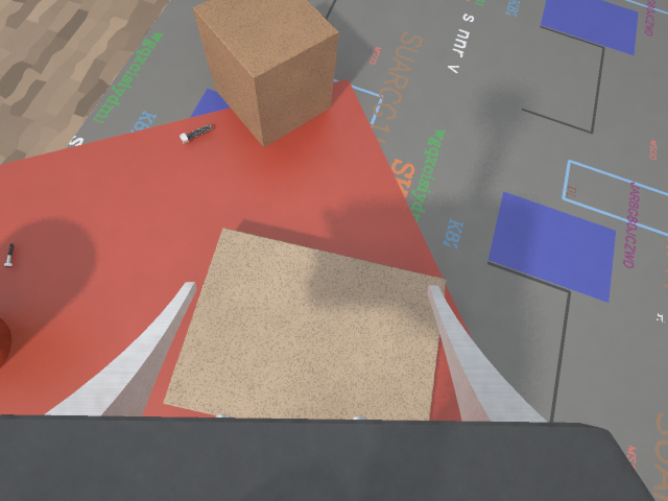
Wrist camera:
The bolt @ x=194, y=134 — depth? 36.6 cm.
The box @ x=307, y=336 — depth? 29.4 cm.
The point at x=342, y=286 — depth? 30.9 cm.
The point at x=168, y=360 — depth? 30.5 cm.
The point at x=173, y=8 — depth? 42.3 cm.
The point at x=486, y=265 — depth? 35.4 cm.
